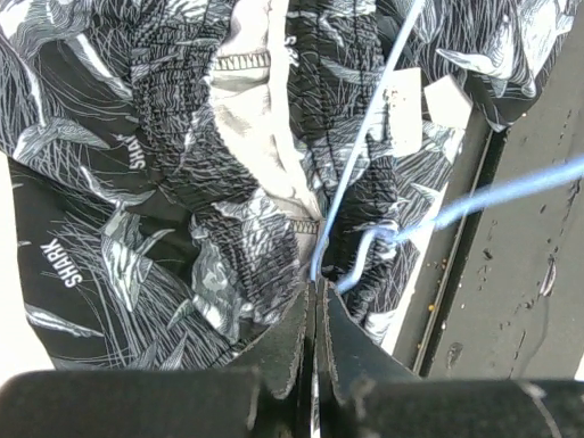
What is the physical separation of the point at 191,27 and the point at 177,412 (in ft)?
0.704

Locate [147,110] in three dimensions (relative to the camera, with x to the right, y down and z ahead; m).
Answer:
(-0.065, -0.049, 0.209)

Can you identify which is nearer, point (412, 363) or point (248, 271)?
point (248, 271)

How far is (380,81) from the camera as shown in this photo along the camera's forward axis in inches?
8.37

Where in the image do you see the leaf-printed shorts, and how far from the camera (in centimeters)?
(145, 166), 22.4 centimeters

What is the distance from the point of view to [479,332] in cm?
29.9

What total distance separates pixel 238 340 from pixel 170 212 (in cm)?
7.7

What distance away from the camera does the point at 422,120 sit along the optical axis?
24.1cm

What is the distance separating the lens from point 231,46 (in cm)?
21.3

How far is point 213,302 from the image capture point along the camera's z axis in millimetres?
238

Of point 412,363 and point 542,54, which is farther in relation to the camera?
point 412,363

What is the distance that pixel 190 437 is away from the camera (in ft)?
0.103

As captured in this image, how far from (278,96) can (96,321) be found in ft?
0.453

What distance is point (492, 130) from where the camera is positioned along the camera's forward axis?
0.926ft

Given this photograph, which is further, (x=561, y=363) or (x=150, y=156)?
(x=561, y=363)

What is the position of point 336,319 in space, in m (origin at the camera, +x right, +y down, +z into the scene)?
(0.011, 0.024, 0.106)

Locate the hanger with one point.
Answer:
(543,178)

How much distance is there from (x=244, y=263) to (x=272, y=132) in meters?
0.068

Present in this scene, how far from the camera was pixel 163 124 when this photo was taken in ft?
0.677
